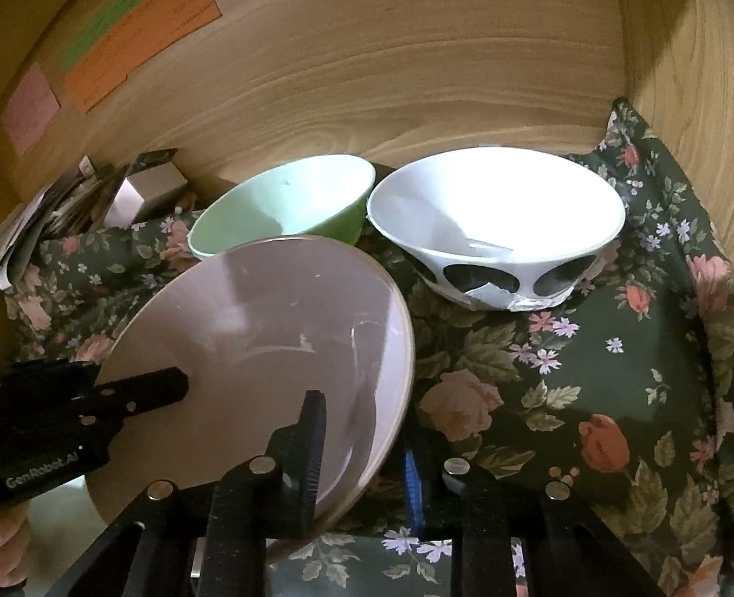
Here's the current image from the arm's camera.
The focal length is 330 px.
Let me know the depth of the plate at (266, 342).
about 6.8 inches
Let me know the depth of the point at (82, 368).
about 5.1 inches
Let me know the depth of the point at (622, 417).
about 4.3 inches
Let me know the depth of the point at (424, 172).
about 8.6 inches
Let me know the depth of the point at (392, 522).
about 4.3 inches
